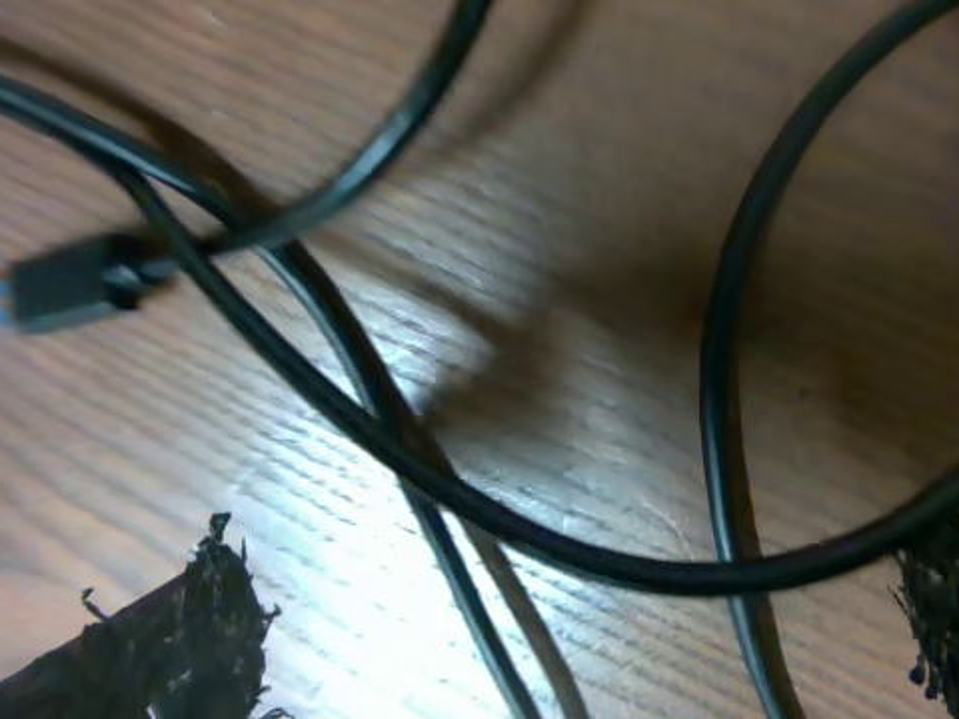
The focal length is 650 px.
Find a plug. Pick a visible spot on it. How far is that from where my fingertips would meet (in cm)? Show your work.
Where the fingertips would meet: pixel (556, 594), depth ≈ 9.5 cm
Plug: pixel (80, 282), depth ≈ 12.3 cm
Forward = object depth − fingertip depth = 12.3 − 9.5 = 2.8 cm
Right of the fingertips ≈ -9.1 cm
Down from the fingertips ≈ -4.9 cm
Straight-line distance = √(forward² + right² + down²) = √(2.8² + (-9.1)² + (-4.9)²) = 10.7 cm
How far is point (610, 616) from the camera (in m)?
0.13
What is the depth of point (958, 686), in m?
0.08
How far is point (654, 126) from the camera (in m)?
0.11
